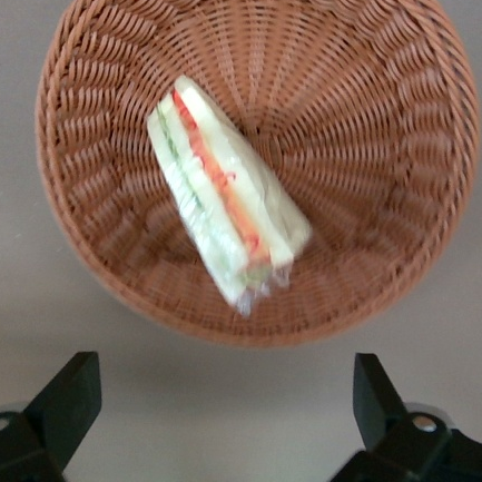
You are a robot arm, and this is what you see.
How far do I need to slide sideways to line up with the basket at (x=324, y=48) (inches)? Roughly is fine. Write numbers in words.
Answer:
right two inches
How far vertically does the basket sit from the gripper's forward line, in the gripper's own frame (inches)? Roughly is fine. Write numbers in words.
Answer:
up six inches
